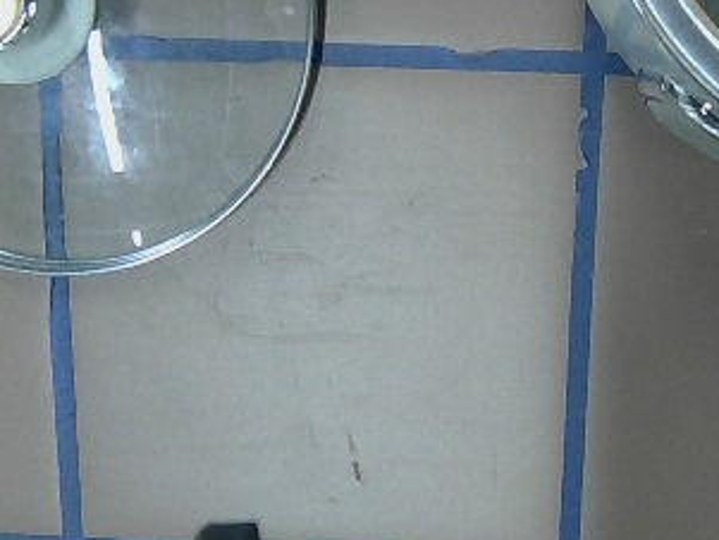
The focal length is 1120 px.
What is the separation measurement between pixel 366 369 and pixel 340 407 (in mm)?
23

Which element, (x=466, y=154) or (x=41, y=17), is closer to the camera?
(x=41, y=17)

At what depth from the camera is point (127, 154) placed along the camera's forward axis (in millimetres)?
513

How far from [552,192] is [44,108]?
22.6 cm

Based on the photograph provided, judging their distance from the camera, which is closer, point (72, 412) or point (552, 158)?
point (552, 158)

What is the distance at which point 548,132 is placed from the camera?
481 millimetres

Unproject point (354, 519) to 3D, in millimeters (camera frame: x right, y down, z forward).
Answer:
(-2, 118, 534)

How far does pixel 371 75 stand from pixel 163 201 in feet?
0.359

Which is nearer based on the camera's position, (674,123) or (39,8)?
(674,123)

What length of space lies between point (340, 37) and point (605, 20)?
13.0cm

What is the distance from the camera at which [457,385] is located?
512mm

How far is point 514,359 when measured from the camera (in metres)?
0.505

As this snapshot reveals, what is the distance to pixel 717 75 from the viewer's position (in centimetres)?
33.7

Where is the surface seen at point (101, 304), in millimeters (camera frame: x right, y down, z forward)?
(-116, 16, 531)

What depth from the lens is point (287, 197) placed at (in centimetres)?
50.7

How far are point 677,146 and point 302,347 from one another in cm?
19.2

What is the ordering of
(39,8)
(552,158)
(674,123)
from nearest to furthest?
1. (674,123)
2. (39,8)
3. (552,158)

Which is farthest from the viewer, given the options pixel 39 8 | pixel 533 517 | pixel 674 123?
pixel 533 517

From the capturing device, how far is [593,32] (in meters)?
0.469

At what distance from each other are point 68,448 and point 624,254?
0.905 ft

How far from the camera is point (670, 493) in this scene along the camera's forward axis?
0.506m

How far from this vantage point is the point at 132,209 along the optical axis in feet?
1.701

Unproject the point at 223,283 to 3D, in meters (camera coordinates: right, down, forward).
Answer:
(-0.061, 0.006, 0.520)
